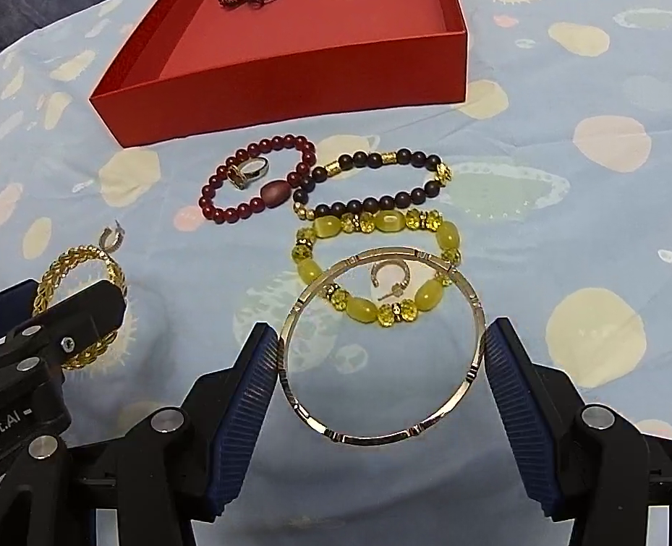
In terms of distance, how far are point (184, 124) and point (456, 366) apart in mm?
219

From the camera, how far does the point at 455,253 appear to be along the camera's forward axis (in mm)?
194

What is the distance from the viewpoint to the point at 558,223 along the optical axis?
0.19 m

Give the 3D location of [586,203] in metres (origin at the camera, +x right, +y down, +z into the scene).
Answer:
(0.122, -0.032, 0.193)

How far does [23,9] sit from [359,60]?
1213mm

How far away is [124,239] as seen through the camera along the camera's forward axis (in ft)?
0.82

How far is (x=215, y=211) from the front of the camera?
0.772 ft

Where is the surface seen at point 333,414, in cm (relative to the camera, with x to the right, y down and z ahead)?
(-0.2, 5.8, 17.7)

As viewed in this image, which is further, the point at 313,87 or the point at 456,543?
the point at 313,87

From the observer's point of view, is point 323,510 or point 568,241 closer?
point 323,510

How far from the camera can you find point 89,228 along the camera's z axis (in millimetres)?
261

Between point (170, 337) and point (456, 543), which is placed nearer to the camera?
point (456, 543)

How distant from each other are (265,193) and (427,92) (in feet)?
0.36

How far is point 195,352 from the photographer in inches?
8.04

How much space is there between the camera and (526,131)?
0.22 meters

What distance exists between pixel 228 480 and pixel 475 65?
0.27 meters

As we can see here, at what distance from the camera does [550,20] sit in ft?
0.87

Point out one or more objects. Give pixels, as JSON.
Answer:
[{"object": "dark bead bracelet", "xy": [380, 184]}, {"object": "yellow bead bracelet", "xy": [373, 235]}, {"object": "thin rose-gold bangle", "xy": [373, 439]}]
